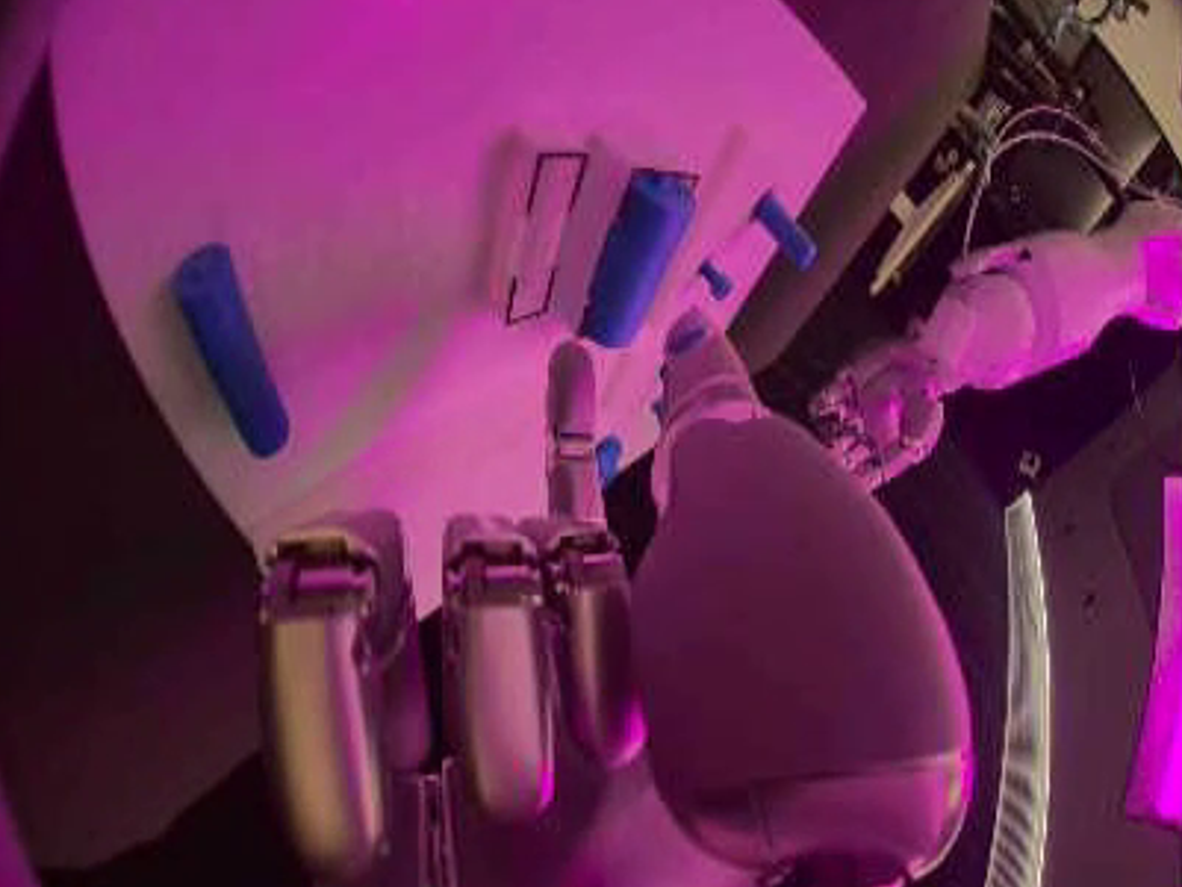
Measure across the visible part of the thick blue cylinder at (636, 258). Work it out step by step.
Physical size ≈ 2.4 cm
Opposite edges: (606, 245), (665, 272)
Apparent size = √((665 − 606)² + (272 − 245)²) = 65 px
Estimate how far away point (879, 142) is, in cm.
30.5
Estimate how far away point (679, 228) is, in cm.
13.4
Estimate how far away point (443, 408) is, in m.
0.162
